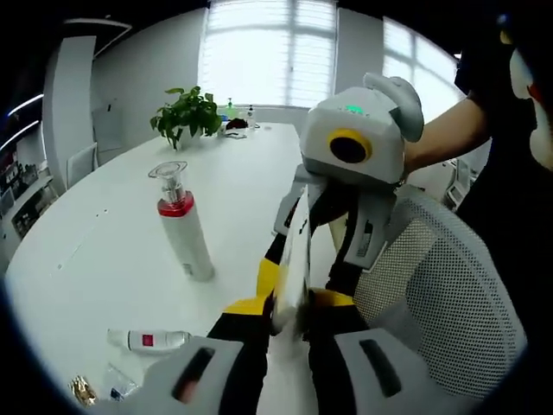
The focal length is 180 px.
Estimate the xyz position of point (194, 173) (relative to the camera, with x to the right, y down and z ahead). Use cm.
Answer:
(-28.9, -11.3, 56.2)

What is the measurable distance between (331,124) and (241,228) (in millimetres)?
286

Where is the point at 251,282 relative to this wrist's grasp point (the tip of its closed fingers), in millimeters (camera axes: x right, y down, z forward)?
(-39, 59, 124)

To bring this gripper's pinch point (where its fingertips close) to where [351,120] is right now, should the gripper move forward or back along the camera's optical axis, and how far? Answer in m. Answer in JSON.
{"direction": "back", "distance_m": 0.036}

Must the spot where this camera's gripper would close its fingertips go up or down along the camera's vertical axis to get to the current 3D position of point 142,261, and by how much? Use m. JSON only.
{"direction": "down", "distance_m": 0.046}

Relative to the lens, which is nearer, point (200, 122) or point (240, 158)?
point (240, 158)

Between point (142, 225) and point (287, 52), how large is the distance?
2.482 metres

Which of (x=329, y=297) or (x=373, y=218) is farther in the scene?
(x=373, y=218)

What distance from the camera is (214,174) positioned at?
55.9cm

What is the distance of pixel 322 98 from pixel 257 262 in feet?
7.925

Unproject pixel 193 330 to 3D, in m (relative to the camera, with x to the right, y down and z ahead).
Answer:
(-0.110, 0.155, 0.171)

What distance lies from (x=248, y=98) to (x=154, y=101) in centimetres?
143.3

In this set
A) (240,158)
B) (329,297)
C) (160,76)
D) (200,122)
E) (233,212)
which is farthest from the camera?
(160,76)

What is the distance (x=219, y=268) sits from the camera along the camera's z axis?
26.3 centimetres

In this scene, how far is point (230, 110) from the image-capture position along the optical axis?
147.5cm

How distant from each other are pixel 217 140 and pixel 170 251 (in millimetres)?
862

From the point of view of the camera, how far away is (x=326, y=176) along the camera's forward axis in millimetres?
145

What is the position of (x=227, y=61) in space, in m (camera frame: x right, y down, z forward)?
(-0.689, -1.889, 1.748)

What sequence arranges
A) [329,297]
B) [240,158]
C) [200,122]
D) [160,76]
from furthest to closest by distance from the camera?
[160,76], [200,122], [240,158], [329,297]

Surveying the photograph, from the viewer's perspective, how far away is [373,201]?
0.130m

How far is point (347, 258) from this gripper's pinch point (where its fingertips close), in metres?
0.053

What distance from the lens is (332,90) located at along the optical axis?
1.978 m

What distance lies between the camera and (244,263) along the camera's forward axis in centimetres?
27.7

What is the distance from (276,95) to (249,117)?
851 mm

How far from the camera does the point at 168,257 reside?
265 mm

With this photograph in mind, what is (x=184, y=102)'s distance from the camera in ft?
2.280

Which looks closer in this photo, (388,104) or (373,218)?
(388,104)
